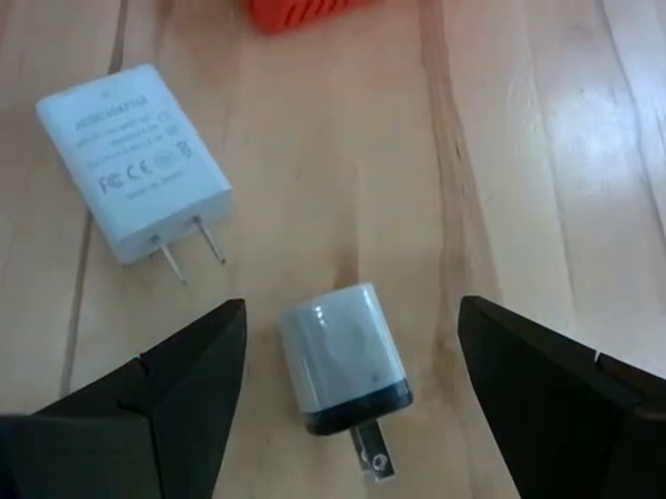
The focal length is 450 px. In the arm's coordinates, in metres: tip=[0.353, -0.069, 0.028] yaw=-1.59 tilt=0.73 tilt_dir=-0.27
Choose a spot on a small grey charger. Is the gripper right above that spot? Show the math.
Small grey charger: at (344, 356)
Where the gripper would land: (348, 336)
Gap right in the picture ≈ -0.002 m
Gap up in the picture ≈ -0.006 m
Picture right, in the arm's axes = (cos(yaw), sin(yaw)) = (cos(-1.59), sin(-1.59)) = (-0.019, -1.000)
Picture up, in the arm's axes = (-sin(yaw), cos(yaw)) = (1.000, -0.019)
Move = gap right * picture right + gap up * picture up = -0.002 * (-0.019, -1.000) + (-0.006) * (1.000, -0.019) = (-0.006, 0.002) m
New position = tip + move = (0.353, -0.069) + (-0.006, 0.002) = (0.347, -0.067) m
Distance to move = sqrt((-0.006)^2 + 0.002^2) = 0.006 m
Lined up (within 0.02 m)? 0.006 < 0.02, so yes
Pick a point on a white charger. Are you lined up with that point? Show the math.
White charger: at (135, 158)
Where the gripper would land: (348, 336)
Gap right in the picture ≈ -0.061 m
Gap up in the picture ≈ 0.045 m
Picture right, in the arm's axes = (cos(yaw), sin(yaw)) = (cos(-1.59), sin(-1.59)) = (-0.019, -1.000)
Picture up, in the arm's axes = (-sin(yaw), cos(yaw)) = (1.000, -0.019)
Move = gap right * picture right + gap up * picture up = -0.061 * (-0.019, -1.000) + 0.045 * (1.000, -0.019) = (0.046, 0.060) m
New position = tip + move = (0.353, -0.069) + (0.046, 0.060) = (0.399, -0.009) m
Distance to move = sqrt(0.046^2 + 0.060^2) = 0.076 m
Lined up (within 0.02 m)? 0.076 >= 0.02, so no
